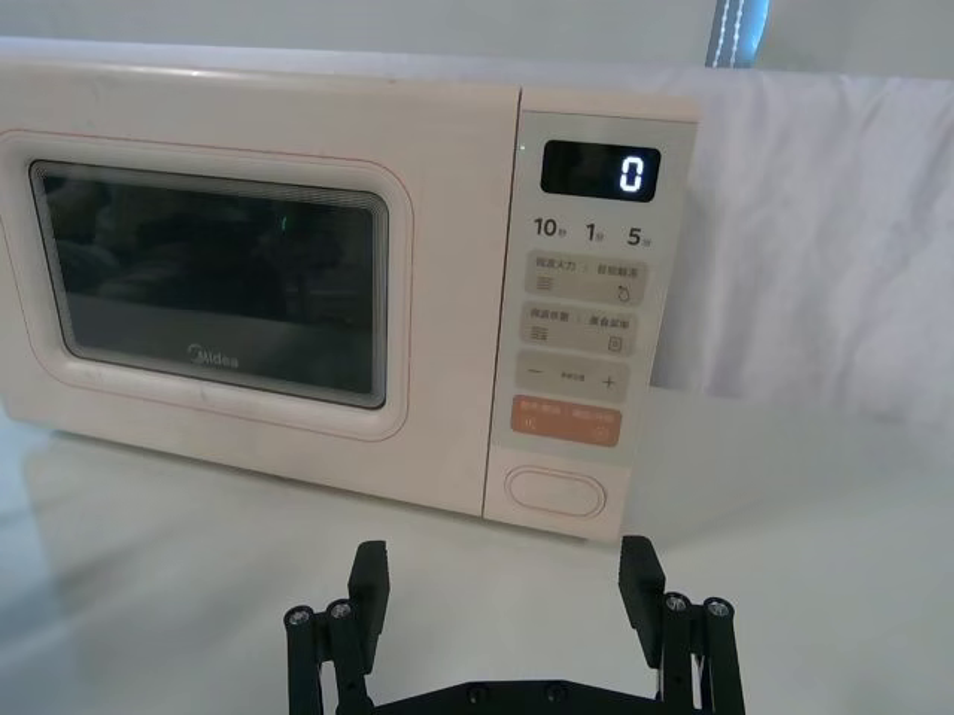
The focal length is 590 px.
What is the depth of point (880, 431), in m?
0.537
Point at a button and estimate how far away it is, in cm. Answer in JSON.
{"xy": [544, 490], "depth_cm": 33.7}
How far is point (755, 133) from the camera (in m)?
0.559
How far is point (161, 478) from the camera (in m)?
0.386
